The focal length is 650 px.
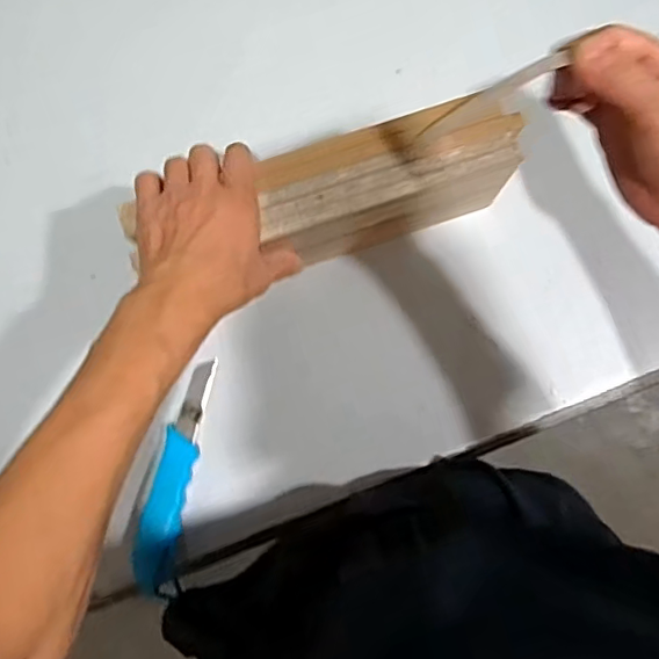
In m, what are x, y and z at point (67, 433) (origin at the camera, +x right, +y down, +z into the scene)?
(-0.139, 0.052, 0.359)

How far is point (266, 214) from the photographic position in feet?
1.533

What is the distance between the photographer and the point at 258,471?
0.584m

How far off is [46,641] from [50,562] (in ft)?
0.115

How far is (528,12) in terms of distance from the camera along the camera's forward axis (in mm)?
662

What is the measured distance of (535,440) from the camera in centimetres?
138.2

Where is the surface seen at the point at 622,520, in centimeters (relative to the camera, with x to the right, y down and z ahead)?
(59.2, 37.0, 137.4)

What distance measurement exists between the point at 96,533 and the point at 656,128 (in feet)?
1.205

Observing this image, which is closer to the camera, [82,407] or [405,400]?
[82,407]

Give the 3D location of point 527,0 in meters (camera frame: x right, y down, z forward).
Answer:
(0.218, -0.362, 0.658)

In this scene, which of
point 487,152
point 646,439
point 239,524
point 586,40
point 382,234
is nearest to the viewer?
point 586,40

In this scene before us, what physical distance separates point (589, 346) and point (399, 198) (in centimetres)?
23.4

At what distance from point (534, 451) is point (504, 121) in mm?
1035

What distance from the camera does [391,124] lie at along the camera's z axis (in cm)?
47.2

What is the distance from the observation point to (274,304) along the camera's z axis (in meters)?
0.590

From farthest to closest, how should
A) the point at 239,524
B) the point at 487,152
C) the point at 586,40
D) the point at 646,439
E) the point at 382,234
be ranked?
1. the point at 646,439
2. the point at 239,524
3. the point at 382,234
4. the point at 487,152
5. the point at 586,40

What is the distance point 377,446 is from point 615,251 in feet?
0.932

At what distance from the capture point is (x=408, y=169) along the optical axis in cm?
47.0

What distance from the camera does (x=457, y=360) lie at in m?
0.588

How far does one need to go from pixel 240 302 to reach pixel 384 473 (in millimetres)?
232

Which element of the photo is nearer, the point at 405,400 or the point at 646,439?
the point at 405,400

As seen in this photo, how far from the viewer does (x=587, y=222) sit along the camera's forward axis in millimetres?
600

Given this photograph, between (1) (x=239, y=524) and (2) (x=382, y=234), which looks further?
(1) (x=239, y=524)
